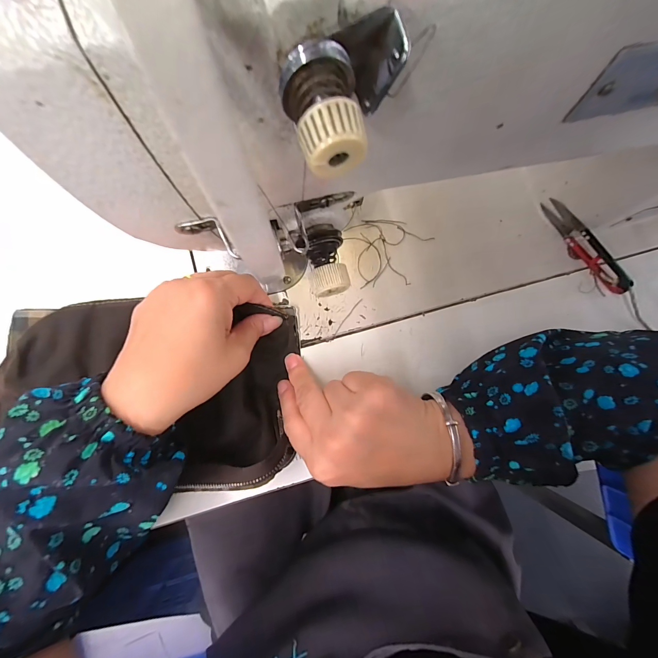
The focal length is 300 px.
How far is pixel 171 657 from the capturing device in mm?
539

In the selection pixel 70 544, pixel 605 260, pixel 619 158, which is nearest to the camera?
pixel 70 544

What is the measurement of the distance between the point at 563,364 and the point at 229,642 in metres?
0.391

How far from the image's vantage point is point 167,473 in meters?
0.192

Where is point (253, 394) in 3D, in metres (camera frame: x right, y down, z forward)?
(-0.063, 0.055, 0.256)

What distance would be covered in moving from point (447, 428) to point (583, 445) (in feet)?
0.299

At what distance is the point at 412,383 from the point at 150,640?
0.700 m

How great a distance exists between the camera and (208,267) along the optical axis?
27.9 centimetres

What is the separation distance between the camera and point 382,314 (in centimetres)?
27.9

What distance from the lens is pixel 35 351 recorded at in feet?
0.794

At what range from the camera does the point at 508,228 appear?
29.2 centimetres

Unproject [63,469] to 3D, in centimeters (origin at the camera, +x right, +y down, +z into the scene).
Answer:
(-13.6, 7.2, 15.5)

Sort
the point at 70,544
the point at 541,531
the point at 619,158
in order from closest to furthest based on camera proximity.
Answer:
the point at 70,544, the point at 619,158, the point at 541,531

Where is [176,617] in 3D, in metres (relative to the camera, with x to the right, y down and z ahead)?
(-0.285, 0.538, 0.566)

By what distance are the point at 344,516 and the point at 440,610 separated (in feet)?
0.595

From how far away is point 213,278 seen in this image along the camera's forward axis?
21.5 cm

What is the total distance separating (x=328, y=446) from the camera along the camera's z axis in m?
0.187

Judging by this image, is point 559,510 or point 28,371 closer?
point 28,371

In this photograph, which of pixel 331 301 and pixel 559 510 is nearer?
pixel 331 301

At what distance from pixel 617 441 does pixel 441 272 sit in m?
0.178

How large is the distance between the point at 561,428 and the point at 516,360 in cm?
4.7

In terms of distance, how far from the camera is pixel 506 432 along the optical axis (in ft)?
0.646

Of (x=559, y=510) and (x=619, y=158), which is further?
(x=559, y=510)
